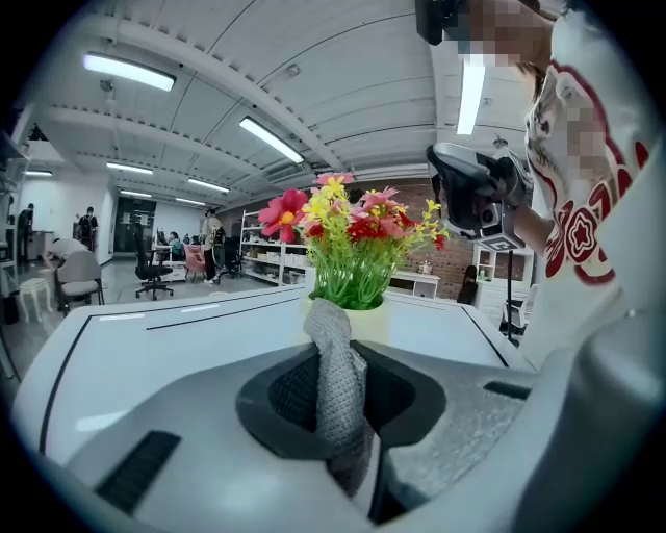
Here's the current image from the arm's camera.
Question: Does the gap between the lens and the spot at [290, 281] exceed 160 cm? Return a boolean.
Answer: true

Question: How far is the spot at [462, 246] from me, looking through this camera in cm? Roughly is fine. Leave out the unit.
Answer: 233

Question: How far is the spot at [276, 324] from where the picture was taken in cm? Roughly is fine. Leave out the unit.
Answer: 25

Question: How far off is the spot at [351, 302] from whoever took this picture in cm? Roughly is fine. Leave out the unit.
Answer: 14

